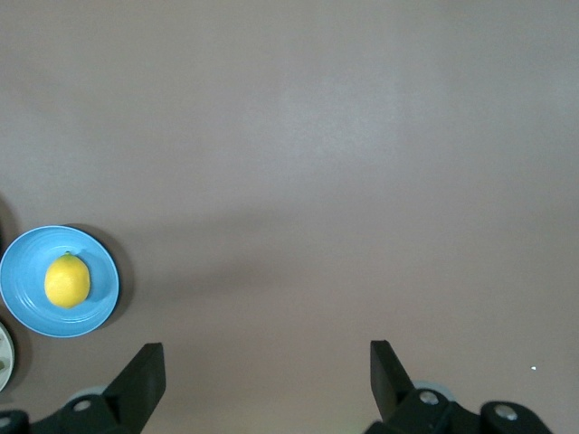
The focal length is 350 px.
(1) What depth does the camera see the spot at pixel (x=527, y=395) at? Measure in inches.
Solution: 26.7
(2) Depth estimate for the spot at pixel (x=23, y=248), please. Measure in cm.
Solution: 58.7
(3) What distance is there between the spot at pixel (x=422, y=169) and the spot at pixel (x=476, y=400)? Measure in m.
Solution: 0.465
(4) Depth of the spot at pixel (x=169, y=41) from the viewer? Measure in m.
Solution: 0.563
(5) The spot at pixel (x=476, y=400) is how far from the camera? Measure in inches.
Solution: 26.6
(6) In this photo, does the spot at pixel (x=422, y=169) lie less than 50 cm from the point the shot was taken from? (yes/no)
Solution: No
